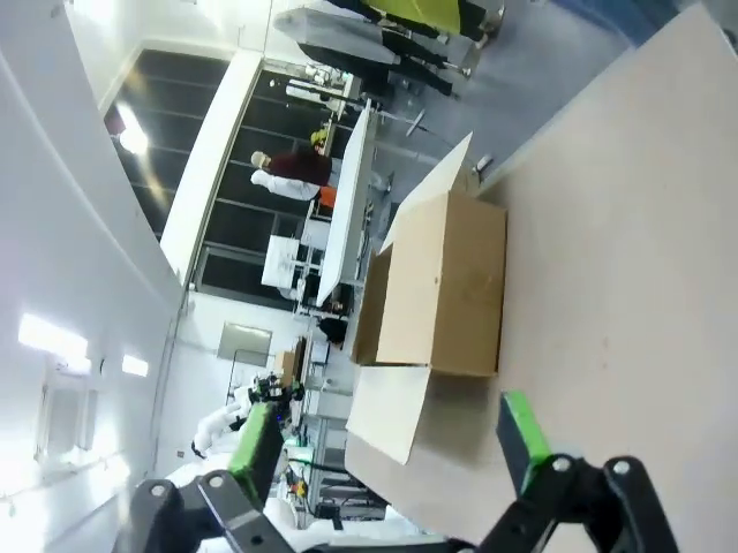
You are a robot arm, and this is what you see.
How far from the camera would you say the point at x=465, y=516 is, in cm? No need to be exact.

52 cm

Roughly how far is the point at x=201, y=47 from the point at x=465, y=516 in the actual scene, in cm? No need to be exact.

654 cm

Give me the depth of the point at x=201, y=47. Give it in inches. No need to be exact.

201 in

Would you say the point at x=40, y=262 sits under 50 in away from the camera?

No

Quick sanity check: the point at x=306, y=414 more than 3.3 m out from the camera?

No

